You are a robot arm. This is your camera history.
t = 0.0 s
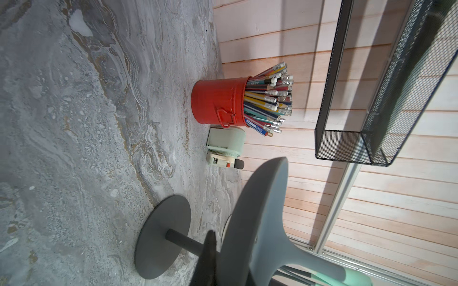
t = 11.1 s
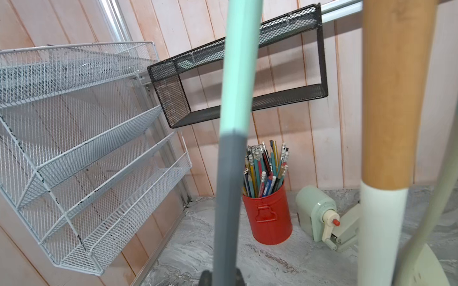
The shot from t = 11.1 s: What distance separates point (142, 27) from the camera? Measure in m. Maybe 0.544 meters.
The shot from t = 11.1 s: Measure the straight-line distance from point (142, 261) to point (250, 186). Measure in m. About 0.342 meters, straight-line.
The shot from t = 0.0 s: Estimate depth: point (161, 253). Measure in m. It's 0.293 meters away.
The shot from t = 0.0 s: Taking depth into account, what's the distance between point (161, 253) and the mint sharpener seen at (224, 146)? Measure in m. roughly 0.231 meters
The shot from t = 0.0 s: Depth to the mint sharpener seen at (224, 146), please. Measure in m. It's roughly 0.375 meters from the lens.
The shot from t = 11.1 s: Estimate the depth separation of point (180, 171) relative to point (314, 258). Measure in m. 0.142 meters more distance.
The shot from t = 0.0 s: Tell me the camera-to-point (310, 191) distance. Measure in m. It's about 0.648 meters away.
